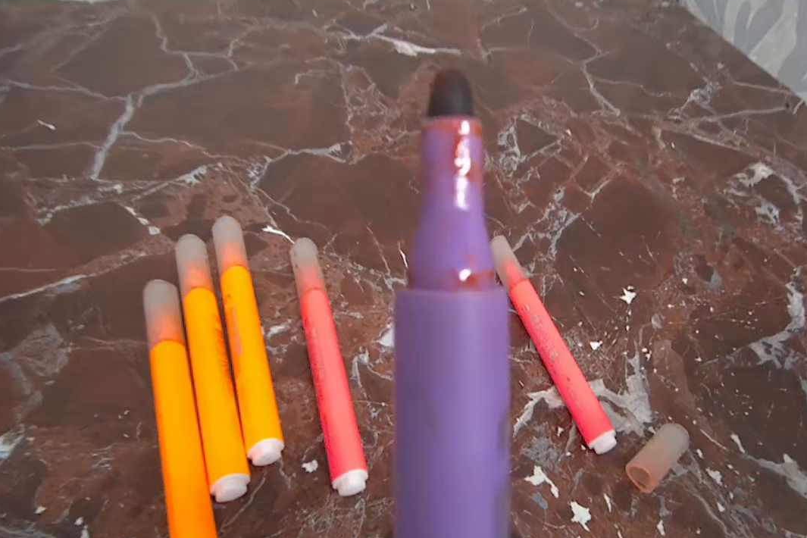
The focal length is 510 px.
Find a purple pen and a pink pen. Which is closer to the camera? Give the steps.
Purple pen: pixel (450, 536), depth ≈ 6.0 cm
Pink pen: pixel (586, 410), depth ≈ 26.2 cm
Comparison: 6.0 < 26.2
Closer to the camera: purple pen
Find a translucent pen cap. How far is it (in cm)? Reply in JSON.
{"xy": [227, 233], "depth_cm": 28.3}
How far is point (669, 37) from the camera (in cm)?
61.0
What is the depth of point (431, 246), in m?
0.061
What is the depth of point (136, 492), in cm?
20.8
